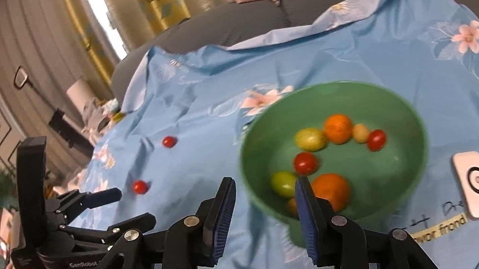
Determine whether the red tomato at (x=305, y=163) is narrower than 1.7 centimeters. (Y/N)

N

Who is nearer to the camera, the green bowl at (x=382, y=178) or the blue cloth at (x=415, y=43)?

When the green bowl at (x=382, y=178) and the blue cloth at (x=415, y=43) are compared by distance to the camera, the closer is the green bowl.

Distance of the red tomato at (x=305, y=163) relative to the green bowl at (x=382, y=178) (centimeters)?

The vector from the green bowl at (x=382, y=178) to the red tomato at (x=305, y=163) has a length of 9.8 centimeters.

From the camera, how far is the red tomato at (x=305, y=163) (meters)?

Seen from the camera, the red tomato at (x=305, y=163) lies at a depth of 0.251 meters.

